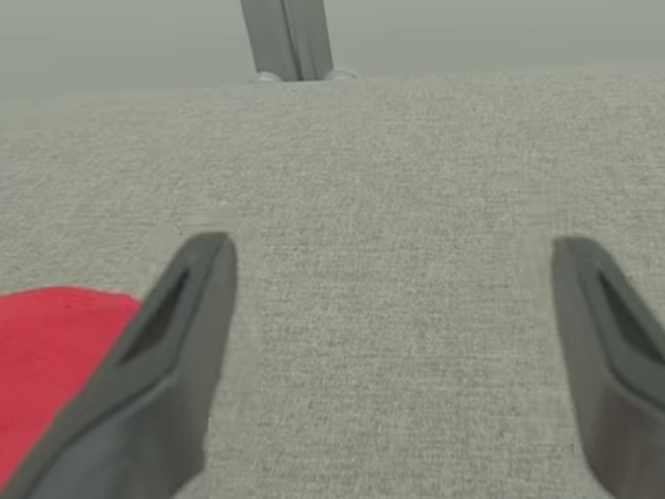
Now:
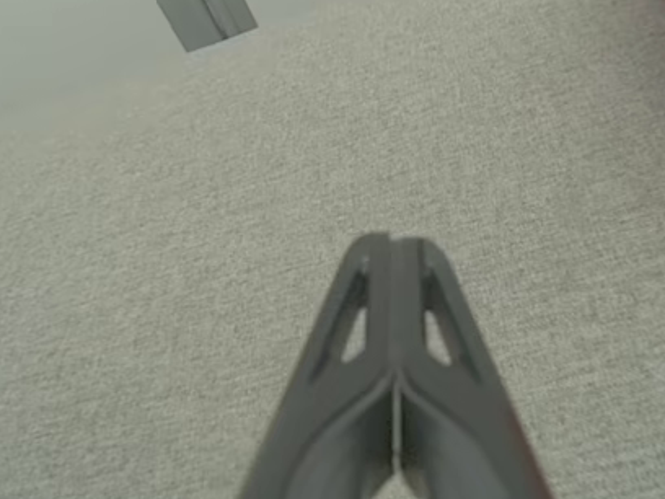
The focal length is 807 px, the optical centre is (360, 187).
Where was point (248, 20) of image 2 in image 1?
[325, 54]
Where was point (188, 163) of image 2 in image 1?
[278, 207]
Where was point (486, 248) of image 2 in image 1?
hidden
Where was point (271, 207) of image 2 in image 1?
[361, 281]
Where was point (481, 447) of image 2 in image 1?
on the gripper
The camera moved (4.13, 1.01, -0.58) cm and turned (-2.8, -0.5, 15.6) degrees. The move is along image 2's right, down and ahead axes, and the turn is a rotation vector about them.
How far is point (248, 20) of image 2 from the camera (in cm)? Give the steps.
In image 1: (325, 54)
Lens distortion: small
With the camera's turn undone = (325, 54) rotated by (2.8, 0.5, -15.6) degrees = (292, 27)
Disparity in x = 292 - 248 = 44 px
Pixels from centre = 292 - 360 = -68 px
Depth = (focal length * move right - pixels from centre * move ahead) / disparity = (807 * 4.13 - (-68) * (-0.58)) / 44 = (3332.91 - 39.44) / 44 = 3293.47 / 44 = 74.9 cm
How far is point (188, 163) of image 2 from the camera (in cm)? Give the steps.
In image 1: (278, 207)
Lens distortion: small
With the camera's turn undone = (278, 207) rotated by (2.8, 0.5, -15.6) degrees = (288, 188)
Disparity in x = 288 - 188 = 100 px
Pixels from centre = 288 - 360 = -72 px
Depth = (focal length * move right - pixels from centre * move ahead) / disparity = (807 * 4.13 - (-72) * (-0.58)) / 100 = (3332.91 - 41.76) / 100 = 3291.15 / 100 = 32.9 cm
